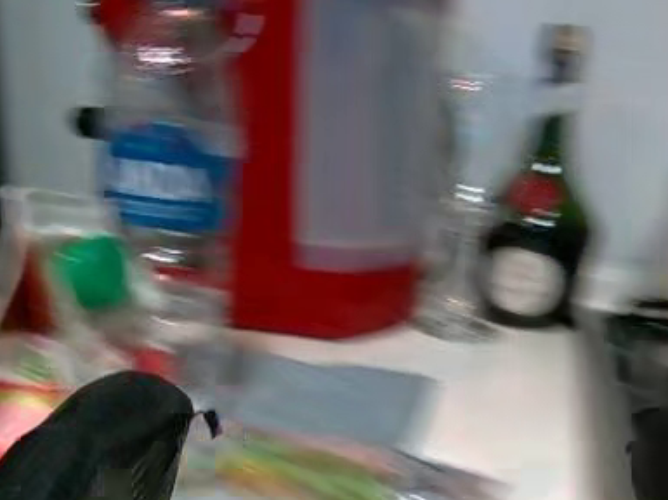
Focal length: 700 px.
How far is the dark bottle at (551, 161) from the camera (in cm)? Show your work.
Actual size ≈ 23.7 cm
Edge pixels: (518, 327), (579, 28)
Size in pixels = √((579 - 518)² + (327 - 28)²) = 305 px
Distance = focal length × actual size / size in pixels = 700 × 23.7 / 305 = 54.4 cm
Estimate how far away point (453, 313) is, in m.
0.56
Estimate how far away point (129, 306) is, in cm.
28.8
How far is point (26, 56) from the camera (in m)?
0.81
